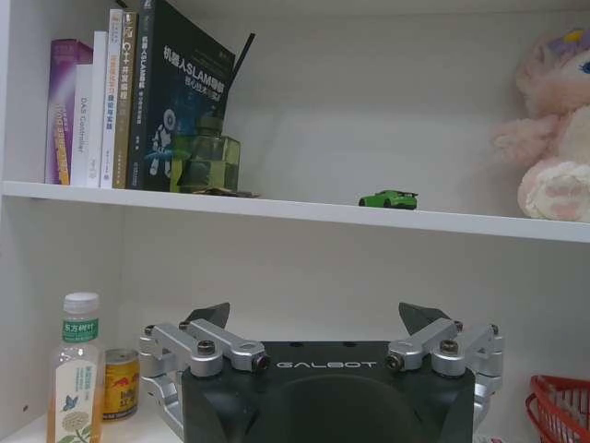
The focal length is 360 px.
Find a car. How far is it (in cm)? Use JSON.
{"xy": [387, 197], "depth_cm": 42.1}
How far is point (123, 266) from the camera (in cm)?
68.8
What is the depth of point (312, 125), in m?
0.614
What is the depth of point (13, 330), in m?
0.485
